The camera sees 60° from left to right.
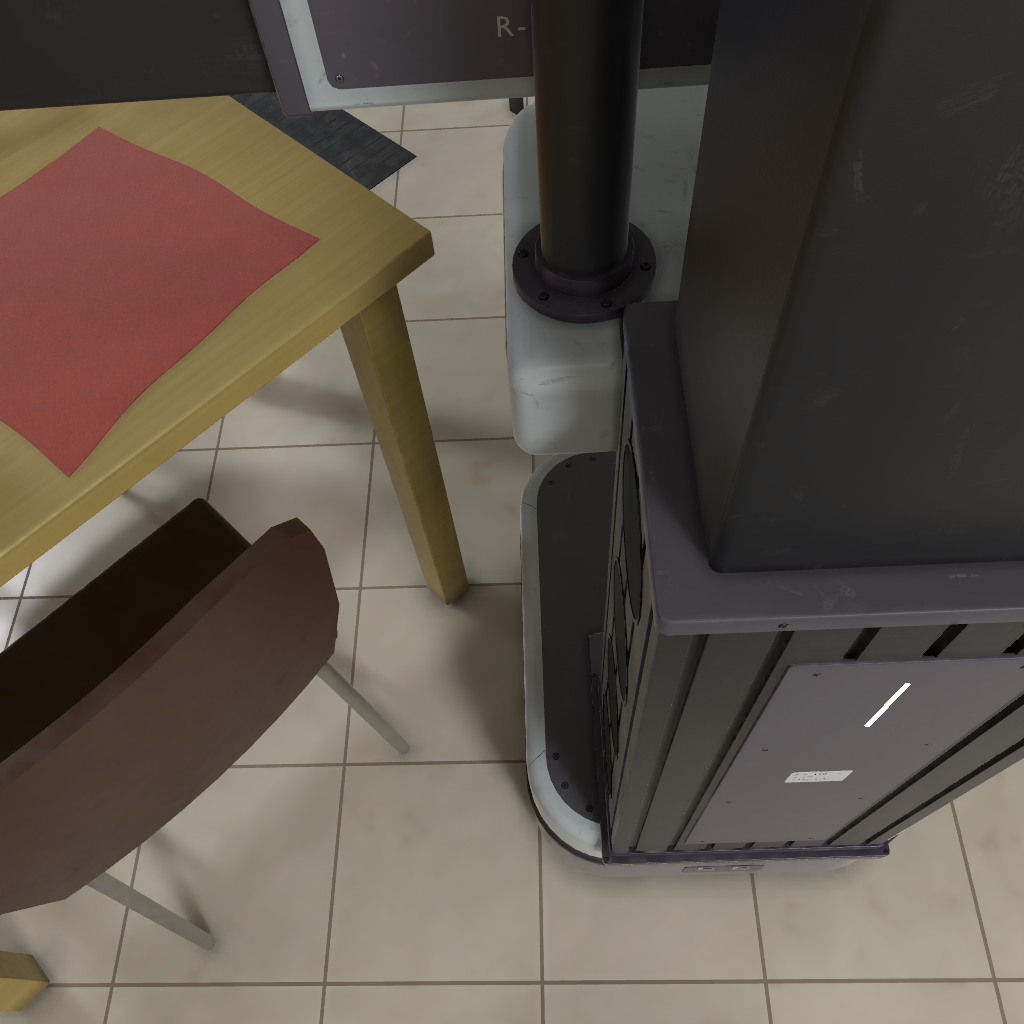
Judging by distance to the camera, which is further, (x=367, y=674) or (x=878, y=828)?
(x=367, y=674)

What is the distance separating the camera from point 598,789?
103.6 centimetres

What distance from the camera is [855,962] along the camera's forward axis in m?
1.157

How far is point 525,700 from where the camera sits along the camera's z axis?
1.116 m

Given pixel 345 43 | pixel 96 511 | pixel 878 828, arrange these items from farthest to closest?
1. pixel 878 828
2. pixel 96 511
3. pixel 345 43

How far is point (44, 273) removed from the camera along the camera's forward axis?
81.2 cm

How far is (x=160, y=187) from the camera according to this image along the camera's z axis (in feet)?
2.824

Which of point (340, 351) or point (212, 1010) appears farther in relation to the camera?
point (340, 351)

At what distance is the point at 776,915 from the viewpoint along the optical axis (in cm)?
119.0

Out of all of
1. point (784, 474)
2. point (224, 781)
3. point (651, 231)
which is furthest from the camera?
point (224, 781)

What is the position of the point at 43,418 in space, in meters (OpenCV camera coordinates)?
(-0.381, -0.076, 0.727)

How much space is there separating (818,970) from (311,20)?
1.203 meters

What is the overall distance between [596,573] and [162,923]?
2.220ft

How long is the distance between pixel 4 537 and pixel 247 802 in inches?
29.60

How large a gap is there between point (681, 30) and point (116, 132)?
670 mm

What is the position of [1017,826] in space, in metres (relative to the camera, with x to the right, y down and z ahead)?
(0.694, 0.432, 1.227)

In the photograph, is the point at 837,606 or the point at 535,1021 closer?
the point at 837,606

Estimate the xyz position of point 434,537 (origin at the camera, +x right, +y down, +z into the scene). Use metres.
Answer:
(-0.109, 0.036, 1.258)

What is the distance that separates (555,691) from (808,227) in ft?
2.964

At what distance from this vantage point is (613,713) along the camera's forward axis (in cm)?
84.4

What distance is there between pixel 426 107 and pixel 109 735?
1.796 metres

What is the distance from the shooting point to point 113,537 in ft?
5.078

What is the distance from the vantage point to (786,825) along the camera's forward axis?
864 millimetres
